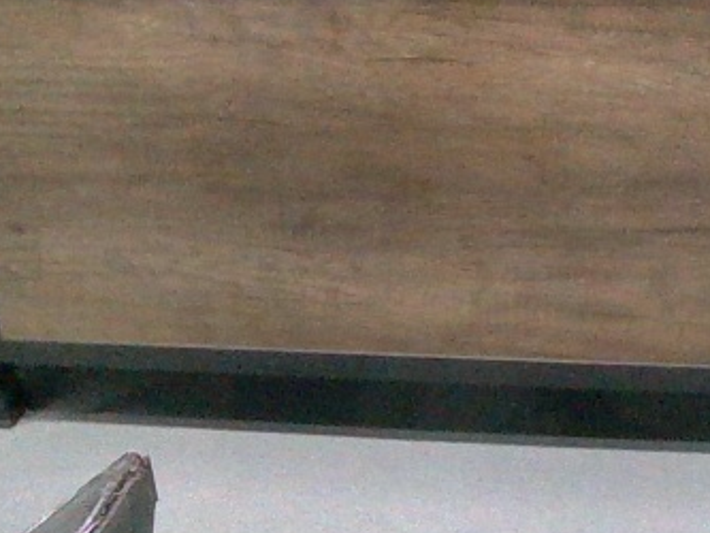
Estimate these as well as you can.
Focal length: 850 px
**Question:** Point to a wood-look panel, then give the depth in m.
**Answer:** [489, 128], 0.680m

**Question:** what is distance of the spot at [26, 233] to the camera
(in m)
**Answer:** 0.797

